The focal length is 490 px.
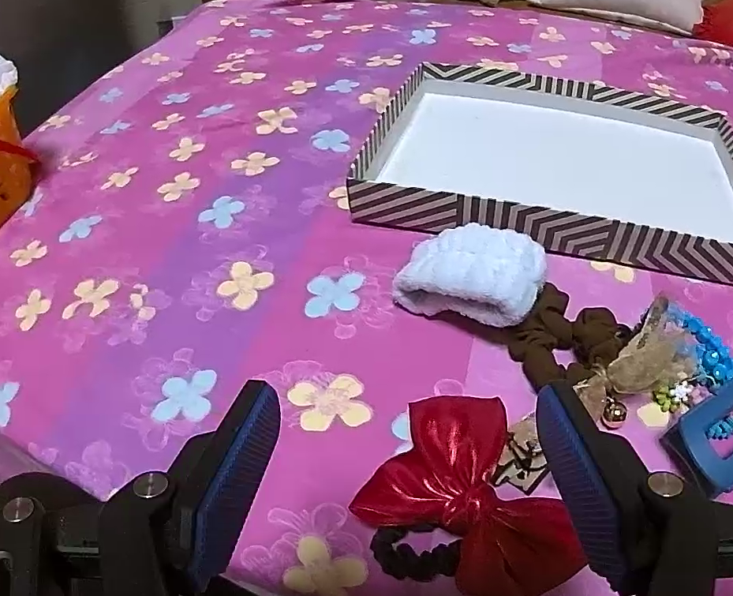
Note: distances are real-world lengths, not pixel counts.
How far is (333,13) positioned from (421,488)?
31.41 inches

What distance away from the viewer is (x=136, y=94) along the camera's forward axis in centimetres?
58.4

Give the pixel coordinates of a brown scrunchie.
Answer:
[558,337]

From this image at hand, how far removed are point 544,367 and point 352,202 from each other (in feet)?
0.576

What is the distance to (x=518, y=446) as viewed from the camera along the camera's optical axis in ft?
0.720

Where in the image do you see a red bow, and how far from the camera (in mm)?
(471, 499), 188 mm

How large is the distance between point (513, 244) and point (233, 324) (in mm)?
175

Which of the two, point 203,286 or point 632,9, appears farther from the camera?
point 632,9

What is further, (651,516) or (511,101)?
(511,101)

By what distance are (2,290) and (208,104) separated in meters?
0.319

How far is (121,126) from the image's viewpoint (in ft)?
1.691

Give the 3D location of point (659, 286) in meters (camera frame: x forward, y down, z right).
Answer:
(0.285, -0.005, 0.197)

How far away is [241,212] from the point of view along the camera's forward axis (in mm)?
374

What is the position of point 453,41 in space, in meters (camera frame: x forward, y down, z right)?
(0.607, -0.360, 0.118)

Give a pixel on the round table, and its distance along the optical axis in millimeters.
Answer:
(132, 223), 380 millimeters

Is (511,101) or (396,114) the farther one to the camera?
(511,101)

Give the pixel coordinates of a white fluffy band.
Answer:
(471, 278)

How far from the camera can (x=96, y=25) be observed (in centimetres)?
112.0

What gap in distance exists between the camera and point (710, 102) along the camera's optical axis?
467 mm

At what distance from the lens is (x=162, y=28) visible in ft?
4.807

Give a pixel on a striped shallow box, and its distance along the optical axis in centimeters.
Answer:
(566, 226), 29.1 centimeters

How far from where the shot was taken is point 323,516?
21.5 centimetres
